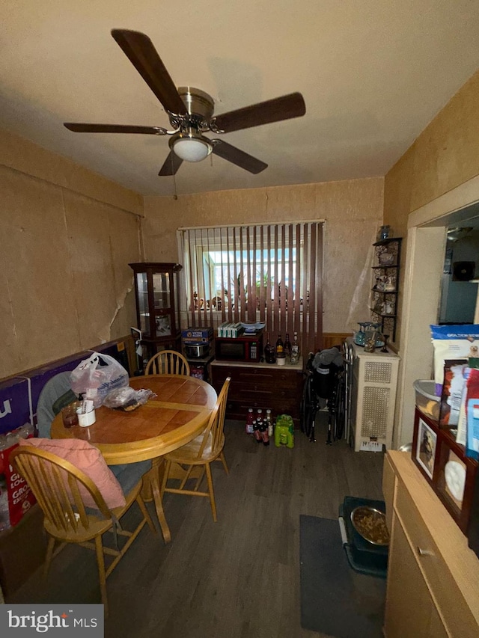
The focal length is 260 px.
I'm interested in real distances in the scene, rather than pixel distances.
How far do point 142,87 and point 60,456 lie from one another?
1.99m

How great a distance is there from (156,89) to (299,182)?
2.32 metres

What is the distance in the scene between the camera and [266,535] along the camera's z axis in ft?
5.81

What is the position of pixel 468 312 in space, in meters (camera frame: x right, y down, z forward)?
(2.59, -0.08, 2.99)

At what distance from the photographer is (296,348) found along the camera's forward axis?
3.08 meters

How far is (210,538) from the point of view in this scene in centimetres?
175

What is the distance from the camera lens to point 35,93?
1535mm

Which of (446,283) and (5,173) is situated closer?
(5,173)

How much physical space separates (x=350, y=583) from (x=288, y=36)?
2833 millimetres

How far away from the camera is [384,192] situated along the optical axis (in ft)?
9.57

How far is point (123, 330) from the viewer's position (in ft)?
10.7

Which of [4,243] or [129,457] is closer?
[129,457]

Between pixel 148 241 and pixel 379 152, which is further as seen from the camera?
pixel 148 241

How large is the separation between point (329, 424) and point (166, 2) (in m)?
3.12

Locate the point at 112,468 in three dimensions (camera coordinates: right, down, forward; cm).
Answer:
(-81, 96, 169)

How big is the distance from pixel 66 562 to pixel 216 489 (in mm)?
1035

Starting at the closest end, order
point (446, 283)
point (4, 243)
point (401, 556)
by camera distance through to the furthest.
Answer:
point (401, 556)
point (4, 243)
point (446, 283)

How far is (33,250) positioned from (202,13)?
1993mm

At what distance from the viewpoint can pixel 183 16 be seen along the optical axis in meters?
1.09

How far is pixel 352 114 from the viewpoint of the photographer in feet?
5.82

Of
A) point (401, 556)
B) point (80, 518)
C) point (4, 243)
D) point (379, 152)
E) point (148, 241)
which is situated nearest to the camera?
point (401, 556)

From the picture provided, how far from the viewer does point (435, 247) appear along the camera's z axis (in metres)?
2.13

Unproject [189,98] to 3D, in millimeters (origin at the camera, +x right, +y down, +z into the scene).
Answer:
(-281, -1248, 1488)
